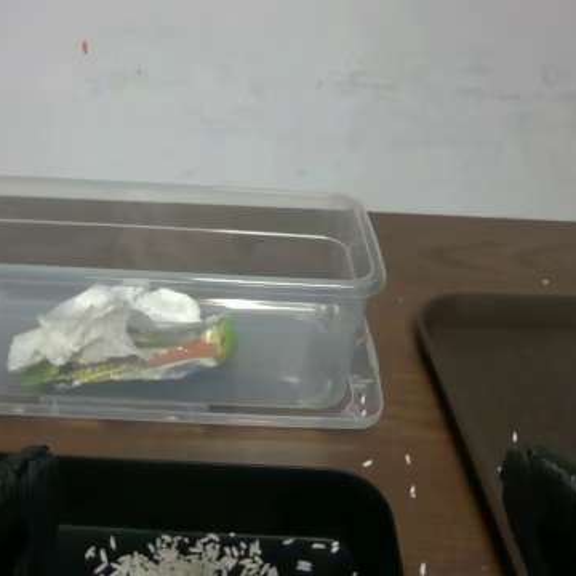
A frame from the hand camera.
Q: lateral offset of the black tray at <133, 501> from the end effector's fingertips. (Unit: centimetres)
7.1 cm left, more or less.
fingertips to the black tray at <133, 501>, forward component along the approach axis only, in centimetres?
10.9 cm ahead.
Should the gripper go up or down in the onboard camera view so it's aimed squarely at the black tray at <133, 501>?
Head down to aim at the black tray at <133, 501>.
